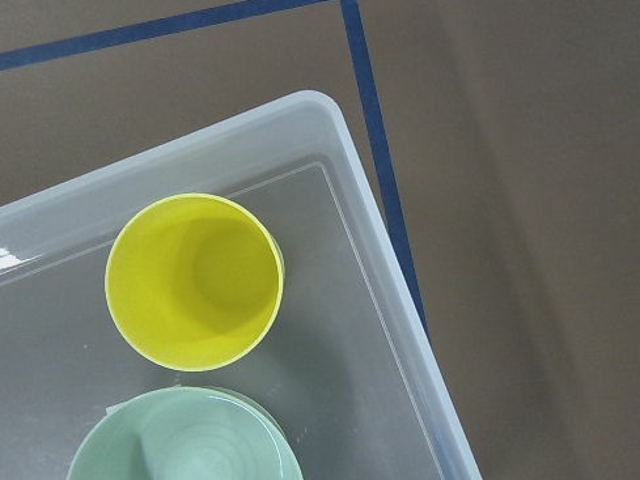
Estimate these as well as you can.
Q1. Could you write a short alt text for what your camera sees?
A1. A yellow cup and a pale green round container sit in a translucent plastic bin on a brown surface marked with blue lines.

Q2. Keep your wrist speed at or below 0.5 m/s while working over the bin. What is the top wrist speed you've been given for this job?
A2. 0.5 m/s

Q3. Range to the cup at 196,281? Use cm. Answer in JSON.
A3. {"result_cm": 34.2}

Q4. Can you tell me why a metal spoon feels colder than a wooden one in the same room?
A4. Metal conducts heat away from your skin faster than wood does, so it feels colder at the same temperature.

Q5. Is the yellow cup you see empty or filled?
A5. Empty

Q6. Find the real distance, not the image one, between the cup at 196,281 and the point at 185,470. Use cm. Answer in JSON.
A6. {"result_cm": 10.7}

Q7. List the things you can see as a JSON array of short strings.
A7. ["yellow cup", "pale green round container", "translucent plastic bin", "blue lines", "brown surface"]

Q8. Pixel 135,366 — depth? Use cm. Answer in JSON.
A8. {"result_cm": 35.4}

